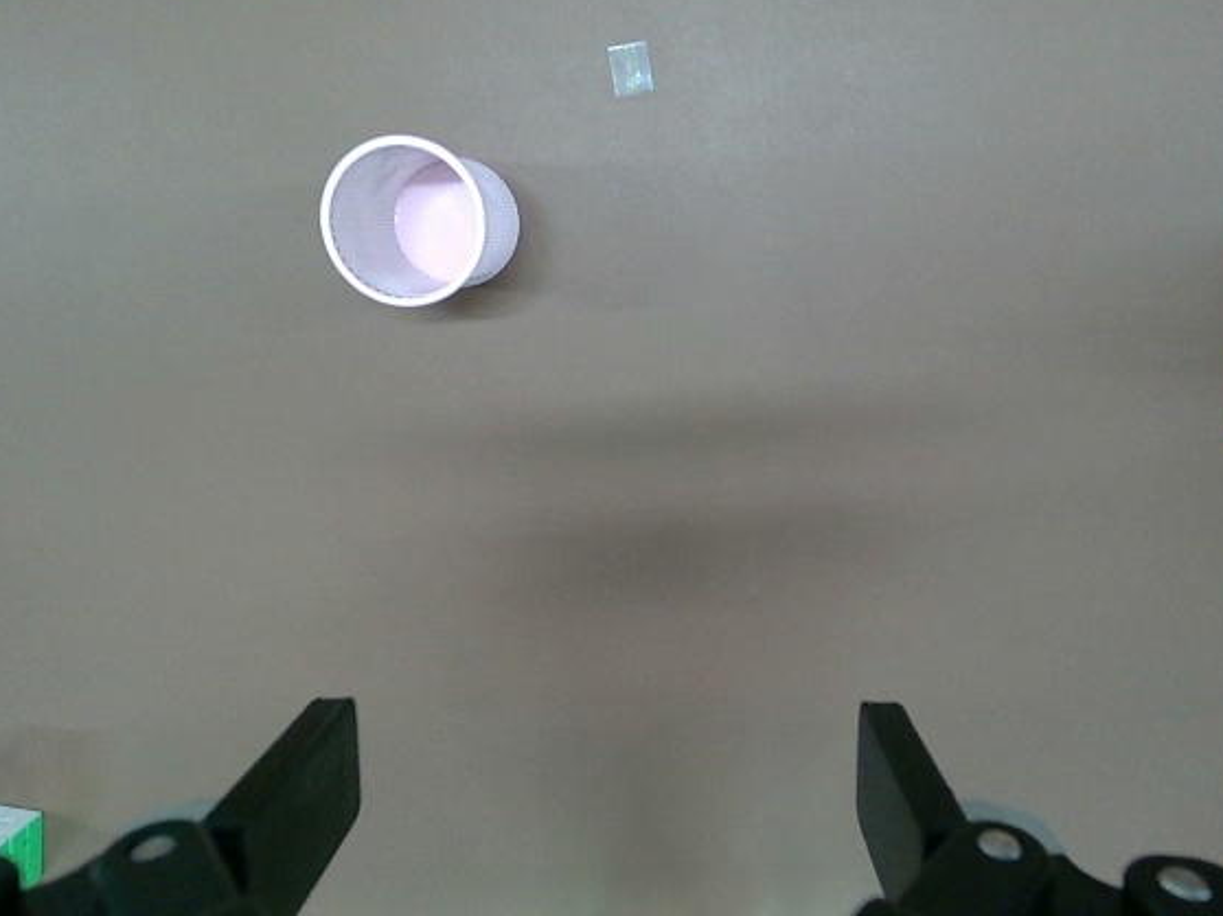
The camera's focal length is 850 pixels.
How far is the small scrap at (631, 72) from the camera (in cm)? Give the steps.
Physical size ~ 3.2 cm
Edges: (626, 42), (635, 96)
Apparent size = sqrt((635 - 626)**2 + (96 - 42)**2) = 55 px
Distance = focal length * physical size / apparent size = 850 * 3.2 / 55 = 49.5 cm
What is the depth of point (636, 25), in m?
0.511
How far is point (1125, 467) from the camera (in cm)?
55.8
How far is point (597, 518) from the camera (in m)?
0.581
